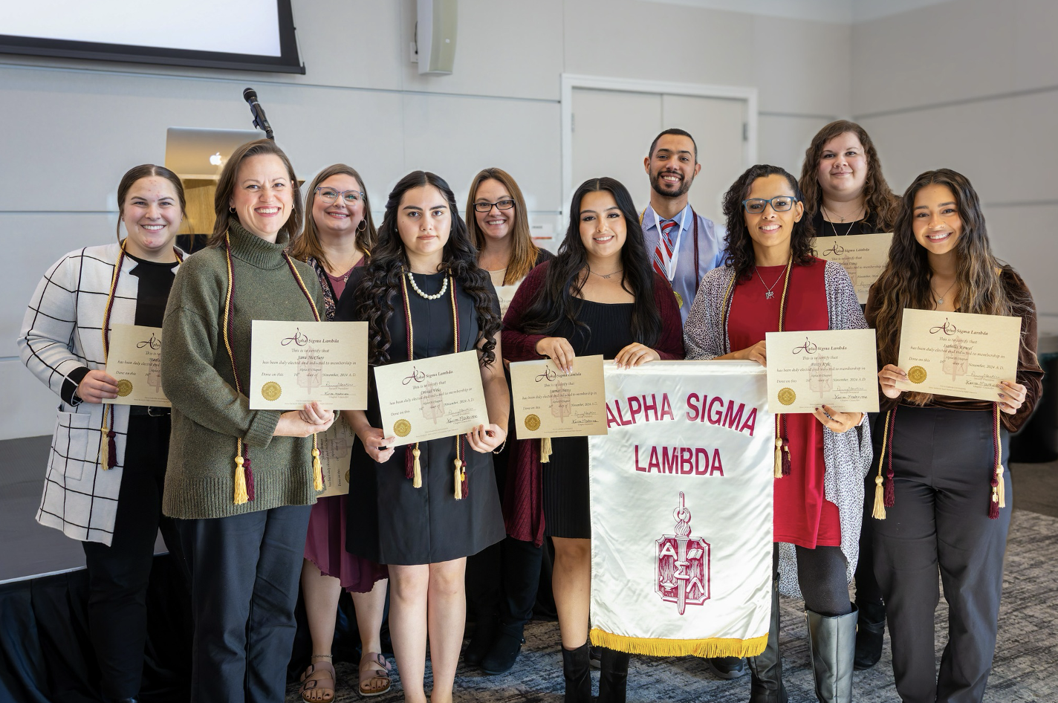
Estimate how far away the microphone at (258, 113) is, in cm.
336.1
